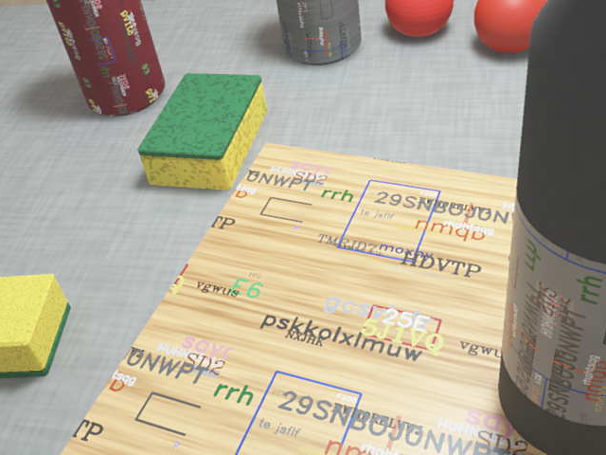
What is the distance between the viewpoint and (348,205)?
0.569 metres

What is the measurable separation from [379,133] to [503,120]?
0.103 m

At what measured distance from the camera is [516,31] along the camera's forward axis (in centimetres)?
65.3

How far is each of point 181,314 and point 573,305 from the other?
0.279m

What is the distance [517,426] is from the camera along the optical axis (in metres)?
0.411

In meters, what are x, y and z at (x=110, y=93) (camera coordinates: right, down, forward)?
(-0.176, -0.123, 0.676)

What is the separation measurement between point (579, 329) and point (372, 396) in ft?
0.503

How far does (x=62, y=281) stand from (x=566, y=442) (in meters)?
0.364

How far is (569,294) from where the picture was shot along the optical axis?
0.315 m

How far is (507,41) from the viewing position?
66.1 centimetres

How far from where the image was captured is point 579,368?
1.125 ft

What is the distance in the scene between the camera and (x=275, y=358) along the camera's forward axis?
473 millimetres

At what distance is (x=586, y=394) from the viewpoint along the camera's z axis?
0.354m

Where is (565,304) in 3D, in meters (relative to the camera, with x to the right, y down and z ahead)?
(0.114, 0.033, 0.321)

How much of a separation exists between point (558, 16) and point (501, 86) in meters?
0.407

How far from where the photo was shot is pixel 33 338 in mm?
470

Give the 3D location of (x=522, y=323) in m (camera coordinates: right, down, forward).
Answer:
(0.106, 0.046, 0.358)

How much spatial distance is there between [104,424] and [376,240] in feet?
0.735
